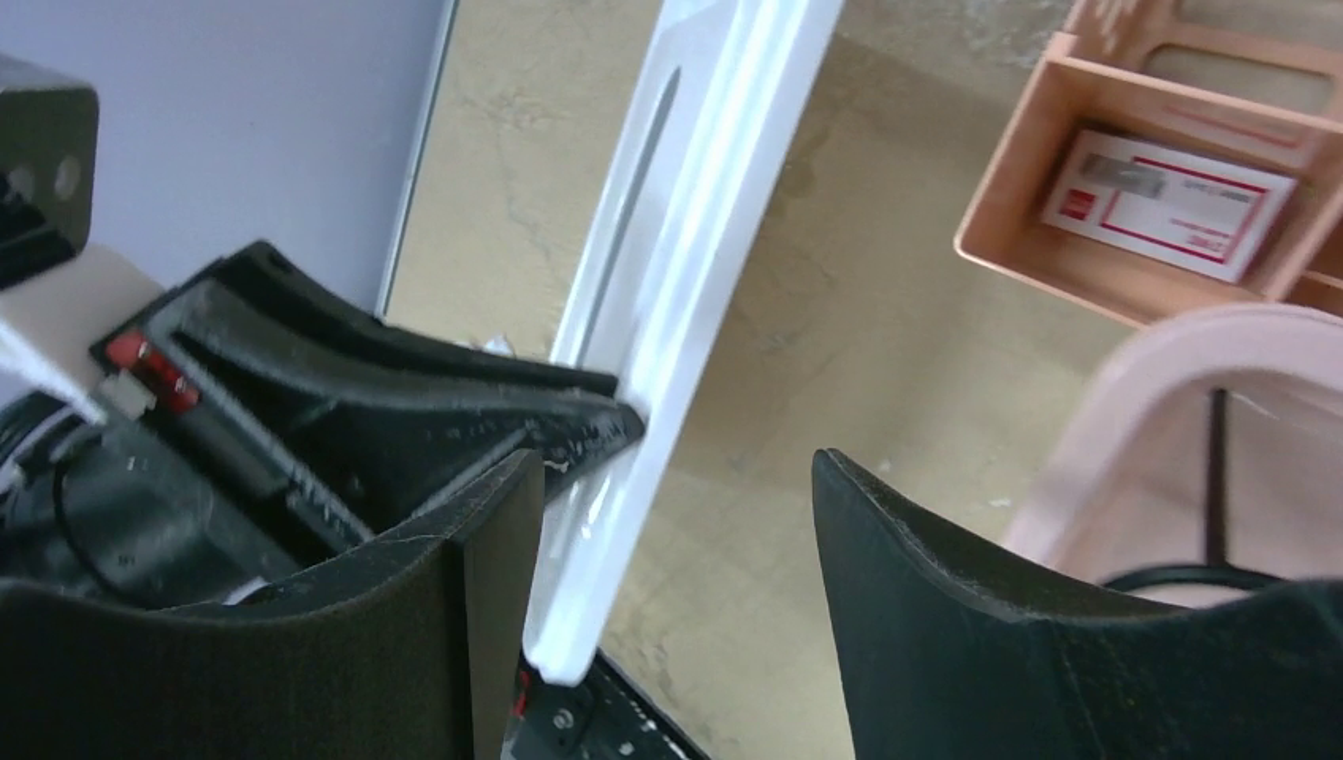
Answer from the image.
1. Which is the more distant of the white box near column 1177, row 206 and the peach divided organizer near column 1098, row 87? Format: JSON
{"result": "white box"}
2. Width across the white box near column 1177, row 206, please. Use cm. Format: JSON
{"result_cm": 3.8}
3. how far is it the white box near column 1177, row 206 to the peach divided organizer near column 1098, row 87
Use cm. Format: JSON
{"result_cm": 6.6}
